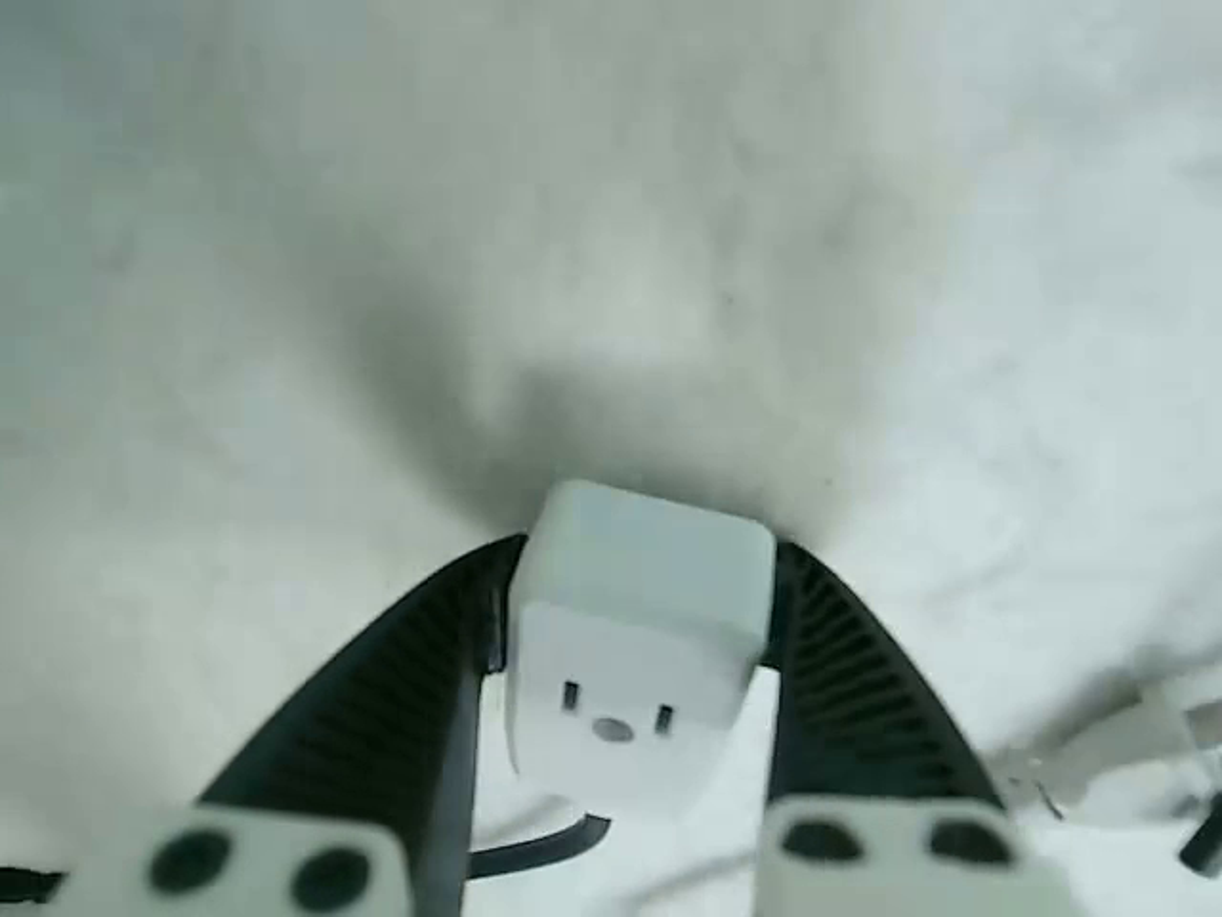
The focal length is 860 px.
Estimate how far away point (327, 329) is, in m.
0.11
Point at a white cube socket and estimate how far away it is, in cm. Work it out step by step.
Pixel: (640, 640)
Opposite edges: (506, 626), (749, 685)
Apparent size = √((749 − 506)² + (685 − 626)²) = 250 px
True size ≈ 3.2 cm
Distance from the camera = focal length × true size / apparent size = 860 × 3.2 / 250 = 11.0 cm
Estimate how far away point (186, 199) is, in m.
0.10
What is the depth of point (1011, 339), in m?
0.10
